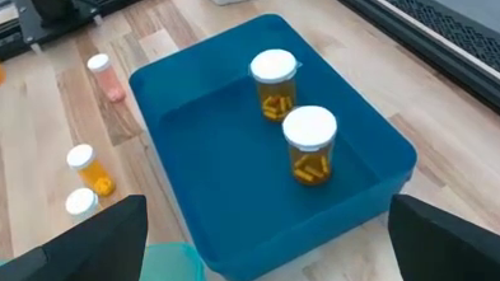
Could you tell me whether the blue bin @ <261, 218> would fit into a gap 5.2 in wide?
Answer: nope
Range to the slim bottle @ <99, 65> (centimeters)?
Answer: The slim bottle @ <99, 65> sits about 50.3 cm away.
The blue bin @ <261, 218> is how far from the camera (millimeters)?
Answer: Approximately 387 mm.
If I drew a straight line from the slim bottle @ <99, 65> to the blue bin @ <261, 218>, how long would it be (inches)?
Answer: About 10.8 in apart.
